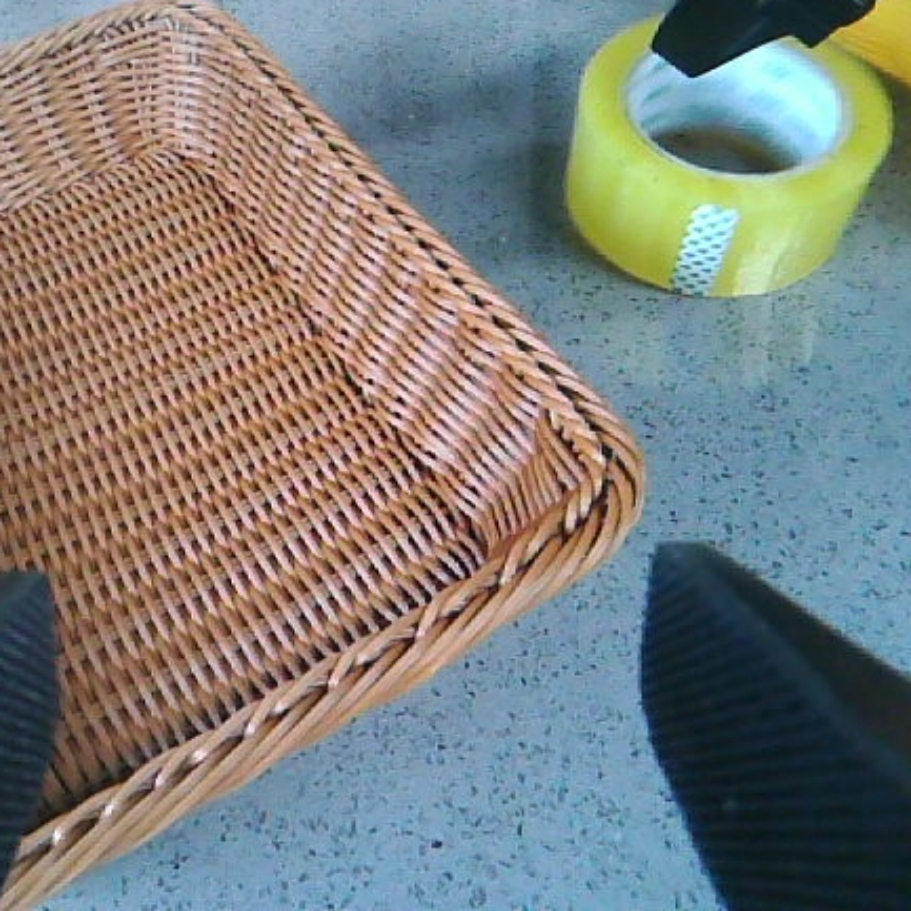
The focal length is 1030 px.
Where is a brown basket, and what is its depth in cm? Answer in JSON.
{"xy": [72, 306], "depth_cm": 41.6}
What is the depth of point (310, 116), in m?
0.394
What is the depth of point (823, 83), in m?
0.394
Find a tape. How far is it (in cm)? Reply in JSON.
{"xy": [718, 184], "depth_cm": 35.7}
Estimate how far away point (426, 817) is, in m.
0.284
